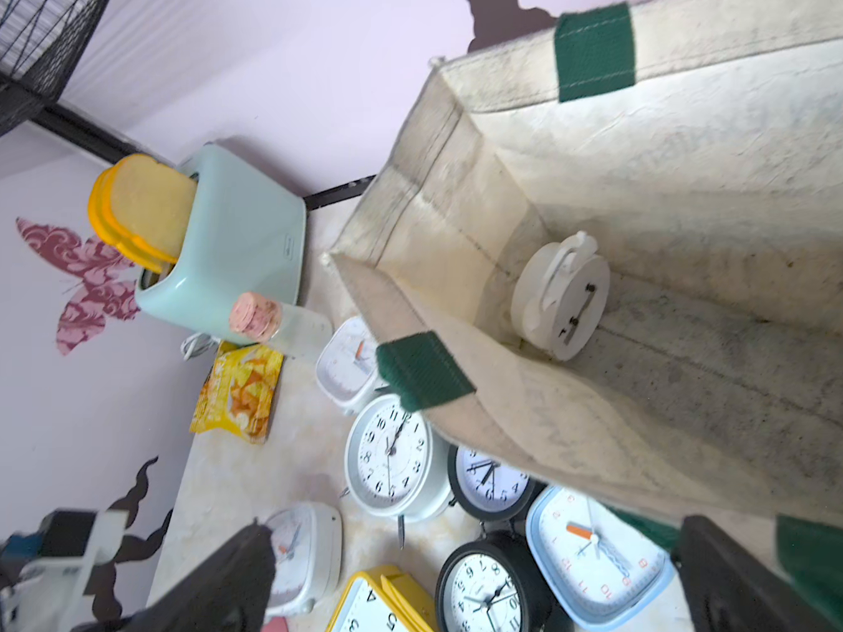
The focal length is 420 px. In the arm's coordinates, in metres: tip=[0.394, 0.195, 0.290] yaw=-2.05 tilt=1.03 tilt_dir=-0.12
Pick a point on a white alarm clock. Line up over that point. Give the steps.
White alarm clock: pixel (397, 478)
Going straight down, the gripper lands at: (665, 540)
Error right in the picture ≈ -0.220 m
Error up in the picture ≈ 0.044 m
Picture right, in the arm's axes = (cos(yaw), sin(yaw)) = (cos(-2.05), sin(-2.05)) = (-0.461, -0.887)
Picture up, in the arm's axes = (-sin(yaw), cos(yaw)) = (0.887, -0.461)
Move = error right × picture right + error up × picture up = -0.220 × (-0.461, -0.887) + 0.044 × (0.887, -0.461) = (0.140, 0.175) m
New position = tip + move = (0.394, 0.195) + (0.140, 0.175) = (0.534, 0.370) m
Distance to move = √(0.140² + 0.175²) = 0.224 m
Lined up already (within 0.02 m)? 0.224 ≥ 0.02, so no
